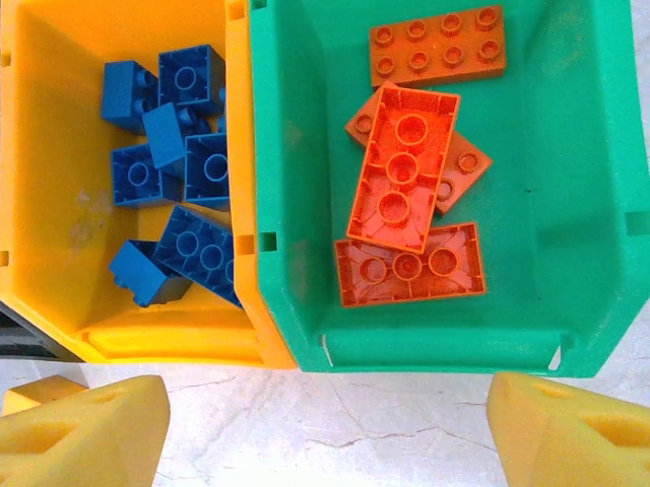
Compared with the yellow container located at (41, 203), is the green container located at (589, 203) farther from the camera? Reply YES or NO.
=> NO.
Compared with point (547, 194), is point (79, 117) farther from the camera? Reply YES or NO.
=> YES.
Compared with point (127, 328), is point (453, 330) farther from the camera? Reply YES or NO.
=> NO.
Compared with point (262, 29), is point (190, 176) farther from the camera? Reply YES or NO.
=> YES.
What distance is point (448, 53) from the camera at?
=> 19.1 cm.
